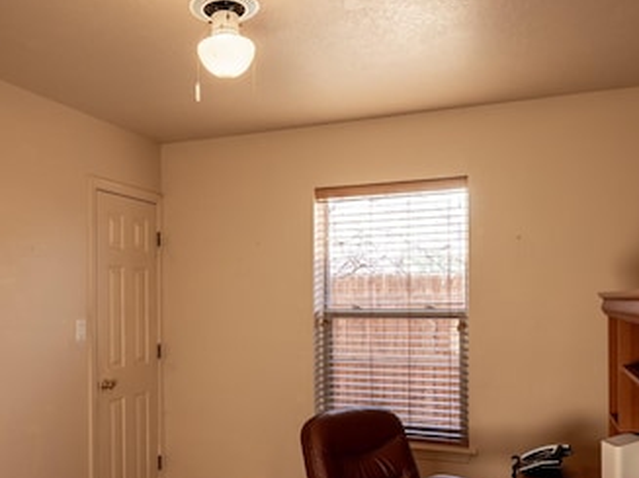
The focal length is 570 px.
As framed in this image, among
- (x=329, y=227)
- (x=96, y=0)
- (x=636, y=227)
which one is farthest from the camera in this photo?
(x=329, y=227)

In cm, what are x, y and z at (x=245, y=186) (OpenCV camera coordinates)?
(-49, -33, 373)

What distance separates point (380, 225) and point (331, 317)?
63cm

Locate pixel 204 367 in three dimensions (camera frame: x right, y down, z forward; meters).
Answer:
(-0.78, 0.88, 3.70)

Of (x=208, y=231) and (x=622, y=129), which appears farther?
(x=208, y=231)

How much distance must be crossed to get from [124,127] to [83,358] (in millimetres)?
1453

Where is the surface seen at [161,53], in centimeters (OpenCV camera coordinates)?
(-69, -79, 251)

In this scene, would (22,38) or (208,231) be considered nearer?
(22,38)

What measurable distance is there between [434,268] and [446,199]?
40 cm

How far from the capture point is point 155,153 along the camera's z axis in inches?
153

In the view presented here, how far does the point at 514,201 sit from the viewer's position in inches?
126

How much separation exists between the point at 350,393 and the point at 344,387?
0.05 meters

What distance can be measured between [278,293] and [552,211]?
1.63m

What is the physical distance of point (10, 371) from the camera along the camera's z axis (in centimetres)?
265

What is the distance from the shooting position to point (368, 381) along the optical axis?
339 cm

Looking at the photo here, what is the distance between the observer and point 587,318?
3.02 meters

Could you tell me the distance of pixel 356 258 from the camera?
11.5 ft

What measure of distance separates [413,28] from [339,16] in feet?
1.05

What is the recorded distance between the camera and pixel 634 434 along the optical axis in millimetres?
2118

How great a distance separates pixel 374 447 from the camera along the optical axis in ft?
7.55

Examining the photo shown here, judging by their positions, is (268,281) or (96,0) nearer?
(96,0)

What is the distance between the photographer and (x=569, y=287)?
3067 millimetres

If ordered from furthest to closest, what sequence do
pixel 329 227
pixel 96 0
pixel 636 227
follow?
1. pixel 329 227
2. pixel 636 227
3. pixel 96 0
